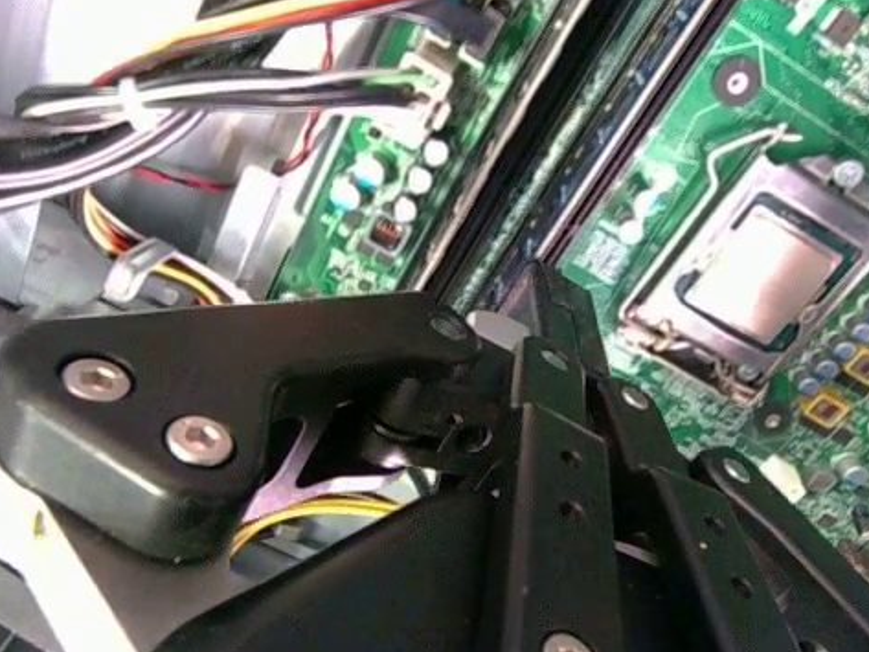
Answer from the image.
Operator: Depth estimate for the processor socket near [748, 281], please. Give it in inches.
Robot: 8.0 in
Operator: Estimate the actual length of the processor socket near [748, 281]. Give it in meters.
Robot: 0.067 m
